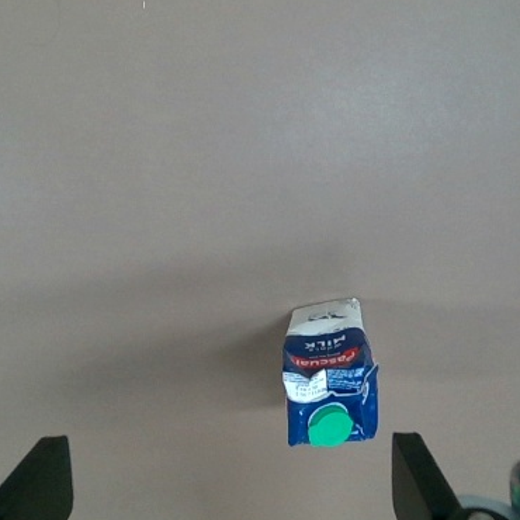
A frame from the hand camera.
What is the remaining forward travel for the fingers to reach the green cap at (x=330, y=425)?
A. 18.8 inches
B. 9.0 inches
B.
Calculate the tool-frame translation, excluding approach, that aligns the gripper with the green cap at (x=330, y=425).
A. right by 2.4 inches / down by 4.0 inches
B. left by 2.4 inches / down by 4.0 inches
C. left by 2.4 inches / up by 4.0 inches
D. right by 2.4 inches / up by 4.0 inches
A.
